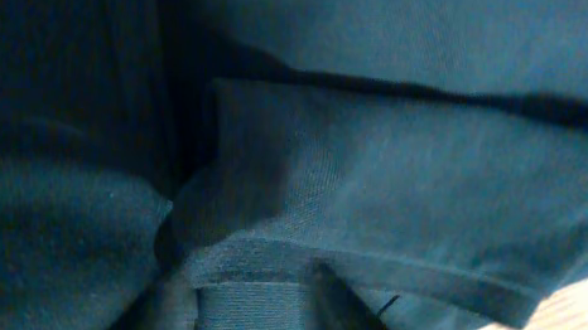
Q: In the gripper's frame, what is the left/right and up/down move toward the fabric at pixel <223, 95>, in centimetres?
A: Left 0.6 cm / up 3.2 cm.
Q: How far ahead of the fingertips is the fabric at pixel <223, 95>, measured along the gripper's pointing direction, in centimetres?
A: 3.5 cm.
